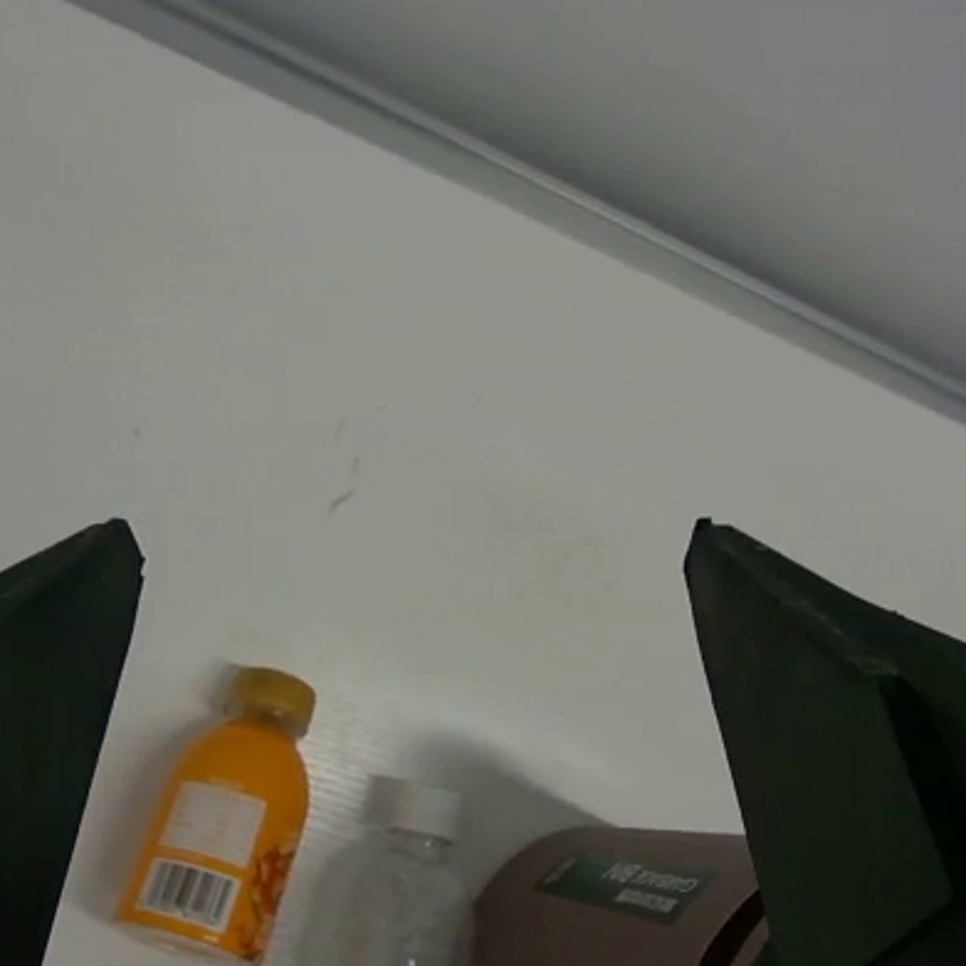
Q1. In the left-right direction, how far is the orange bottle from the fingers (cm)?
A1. left: 9.0

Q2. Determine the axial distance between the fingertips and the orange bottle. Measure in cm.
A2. 2.1

